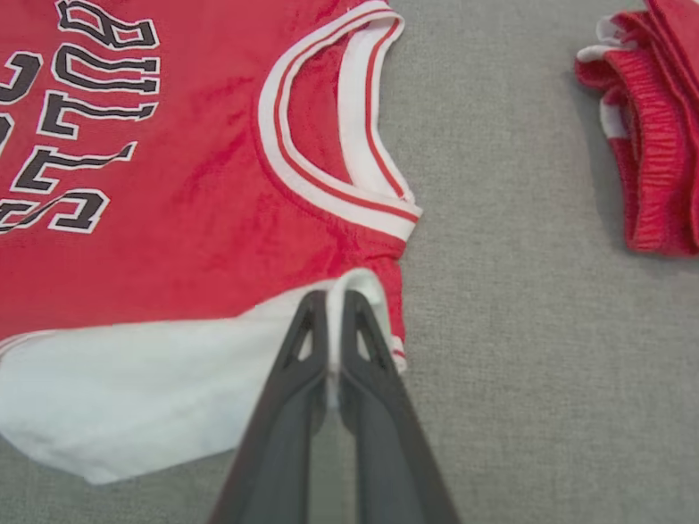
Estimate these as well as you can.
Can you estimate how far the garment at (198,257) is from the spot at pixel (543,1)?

Just about 27.3 cm.

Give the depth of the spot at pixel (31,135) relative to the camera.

Looks like 22.8 cm.

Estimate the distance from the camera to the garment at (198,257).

About 20.5 cm from the camera.

